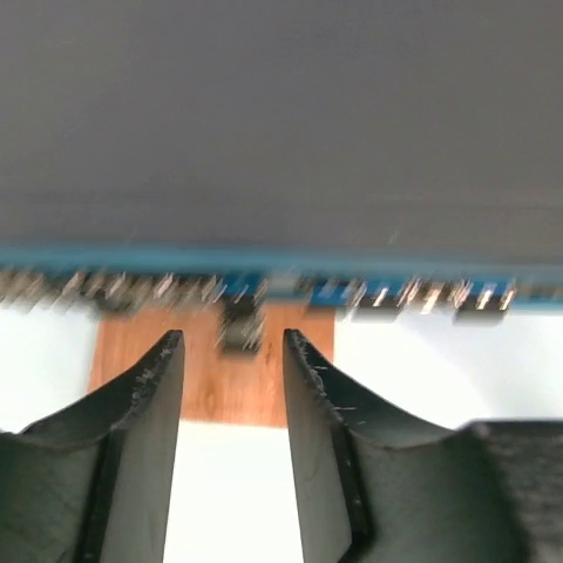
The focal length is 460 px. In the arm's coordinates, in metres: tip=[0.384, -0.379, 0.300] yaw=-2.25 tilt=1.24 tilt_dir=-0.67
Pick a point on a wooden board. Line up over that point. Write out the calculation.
Wooden board: pixel (228, 389)
Spot straight below the gripper: (232, 339)
Gap right in the picture: about -0.022 m
Gap up in the picture: about 0.019 m (measured parallel to the ground, though from here the point appears below the landing spot)
Picture right, in the arm's axes = (cos(yaw), sin(yaw)) = (cos(-2.25), sin(-2.25)) = (-0.628, -0.778)
Picture up, in the arm's axes = (-sin(yaw), cos(yaw)) = (0.778, -0.628)
Move = gap right * picture right + gap up * picture up = -0.022 * (-0.628, -0.778) + 0.019 * (0.778, -0.628) = (0.029, 0.005) m
Target = tip + move = (0.384, -0.379) + (0.029, 0.005) = (0.413, -0.374) m
Distance to move = sqrt(0.029^2 + 0.005^2) = 0.029 m
Lined up to begin with (within 0.02 m)? 0.029 >= 0.02, so no
